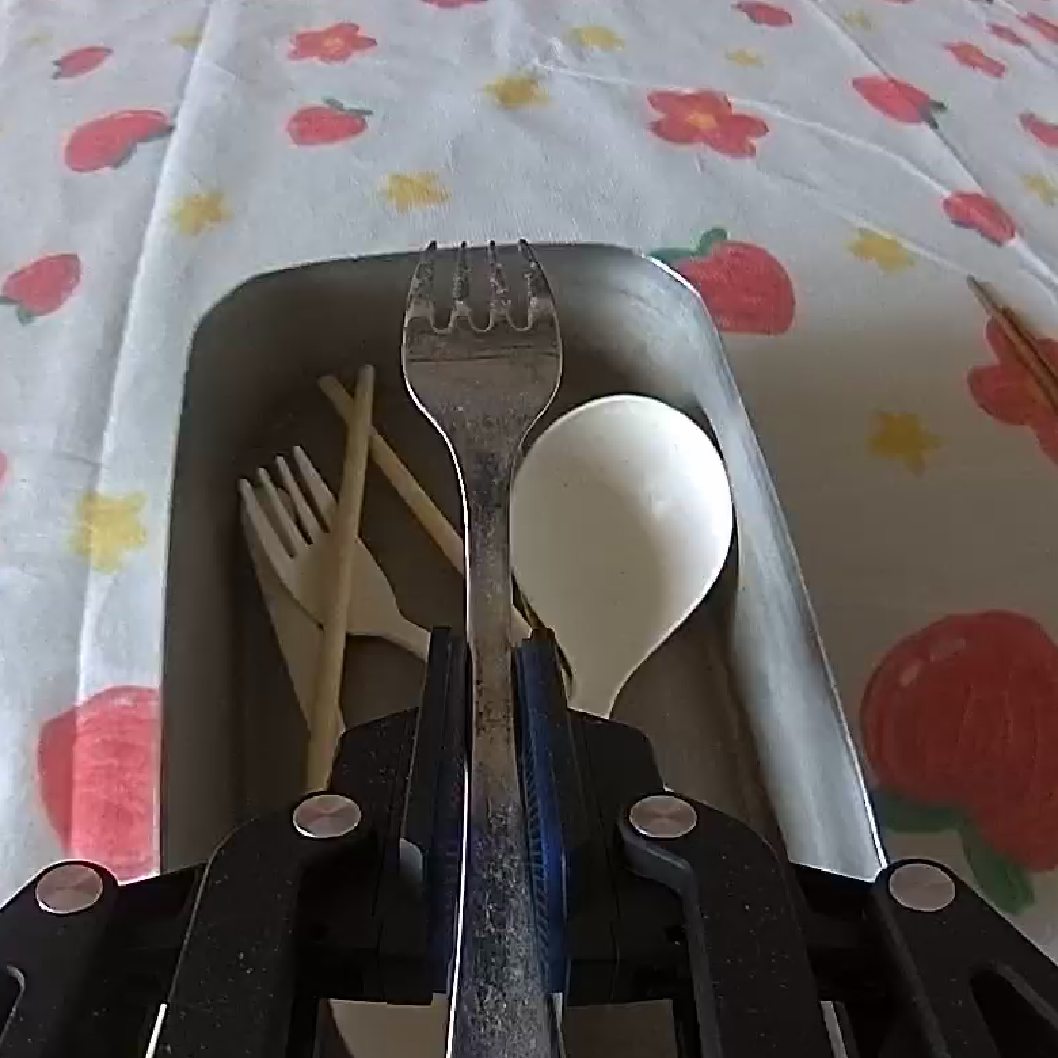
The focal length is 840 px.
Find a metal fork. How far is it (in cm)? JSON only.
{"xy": [483, 377], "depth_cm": 14.5}
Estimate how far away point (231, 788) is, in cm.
16.0
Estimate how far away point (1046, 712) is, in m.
0.185
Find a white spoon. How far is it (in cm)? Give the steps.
Location: (619, 506)
Opposite edges: (539, 616), (696, 425)
Apparent size = sqrt((696 - 539)**2 + (616 - 425)**2) = 247 px
True size ~ 5.8 cm
Depth = focal length * true size / apparent size = 840 * 5.8 / 247 = 19.7 cm
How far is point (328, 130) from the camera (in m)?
0.326
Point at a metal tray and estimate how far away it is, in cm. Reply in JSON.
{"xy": [739, 708], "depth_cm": 18.7}
